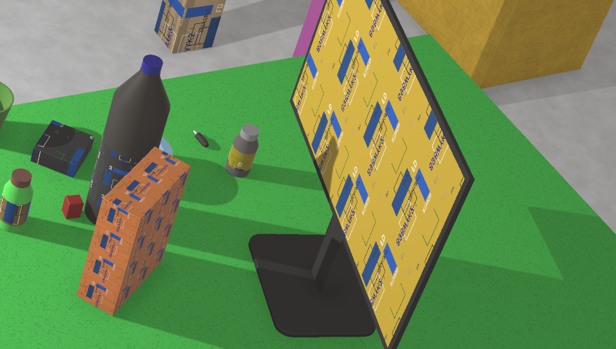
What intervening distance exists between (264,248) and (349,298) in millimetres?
160

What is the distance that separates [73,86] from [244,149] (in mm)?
1561

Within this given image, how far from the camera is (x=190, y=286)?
251.5cm

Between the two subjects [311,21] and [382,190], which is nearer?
[382,190]

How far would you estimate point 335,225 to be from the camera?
2.52m

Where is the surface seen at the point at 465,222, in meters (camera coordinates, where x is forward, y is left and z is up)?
(2.822, -0.275, -0.083)

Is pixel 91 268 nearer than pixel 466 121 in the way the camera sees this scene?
Yes

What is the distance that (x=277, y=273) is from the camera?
257.5 cm

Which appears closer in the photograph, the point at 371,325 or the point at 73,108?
the point at 371,325

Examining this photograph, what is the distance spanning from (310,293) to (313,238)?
131mm

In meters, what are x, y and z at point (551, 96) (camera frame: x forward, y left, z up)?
(4.750, -0.715, 0.229)

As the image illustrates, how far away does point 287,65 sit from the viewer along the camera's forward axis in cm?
302.1

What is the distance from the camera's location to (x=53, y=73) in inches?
164.70

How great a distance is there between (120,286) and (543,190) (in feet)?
3.01

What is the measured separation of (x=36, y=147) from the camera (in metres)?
2.61

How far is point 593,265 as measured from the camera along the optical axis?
2830 millimetres

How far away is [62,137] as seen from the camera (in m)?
2.65
